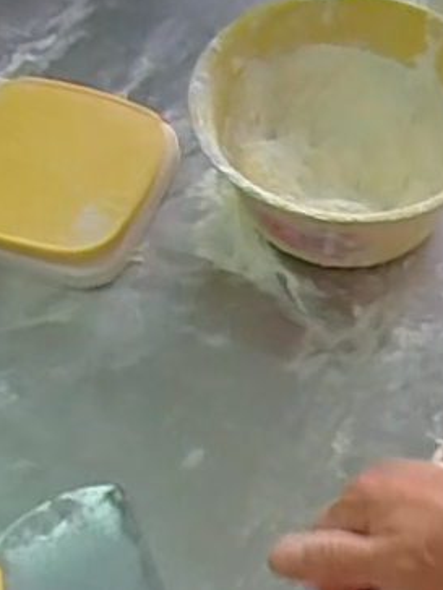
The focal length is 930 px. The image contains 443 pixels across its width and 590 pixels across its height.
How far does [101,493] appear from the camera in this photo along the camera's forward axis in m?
0.566

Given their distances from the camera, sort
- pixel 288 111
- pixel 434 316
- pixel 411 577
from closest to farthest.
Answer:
1. pixel 411 577
2. pixel 434 316
3. pixel 288 111

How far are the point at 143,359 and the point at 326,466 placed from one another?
0.457ft

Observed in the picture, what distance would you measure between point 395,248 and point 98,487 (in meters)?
0.255

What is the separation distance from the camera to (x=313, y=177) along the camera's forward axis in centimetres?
64.9

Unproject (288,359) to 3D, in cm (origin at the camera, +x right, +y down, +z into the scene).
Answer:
(4.4, 4.2, 60.6)

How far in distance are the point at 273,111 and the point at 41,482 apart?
0.300 metres

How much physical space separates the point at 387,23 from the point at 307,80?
7.0 centimetres

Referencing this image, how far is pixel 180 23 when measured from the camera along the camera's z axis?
798mm

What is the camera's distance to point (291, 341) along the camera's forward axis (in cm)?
61.5

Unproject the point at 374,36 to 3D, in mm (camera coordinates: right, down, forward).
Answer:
(111, -188, 677)

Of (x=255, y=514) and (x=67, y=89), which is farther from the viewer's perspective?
(x=67, y=89)

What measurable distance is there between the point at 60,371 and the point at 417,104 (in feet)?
1.019

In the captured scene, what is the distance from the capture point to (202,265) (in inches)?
25.78

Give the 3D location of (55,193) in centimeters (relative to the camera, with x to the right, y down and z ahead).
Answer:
(-11.3, -7.0, 67.2)

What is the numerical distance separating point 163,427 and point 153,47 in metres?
0.348

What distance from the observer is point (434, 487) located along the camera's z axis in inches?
16.53

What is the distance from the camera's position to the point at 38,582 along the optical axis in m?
0.535

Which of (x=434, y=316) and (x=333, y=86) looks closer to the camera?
(x=434, y=316)

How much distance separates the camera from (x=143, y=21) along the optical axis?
0.805m

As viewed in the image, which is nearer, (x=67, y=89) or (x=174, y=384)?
(x=174, y=384)

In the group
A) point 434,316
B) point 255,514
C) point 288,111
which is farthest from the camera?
point 288,111

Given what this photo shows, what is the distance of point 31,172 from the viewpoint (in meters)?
0.683
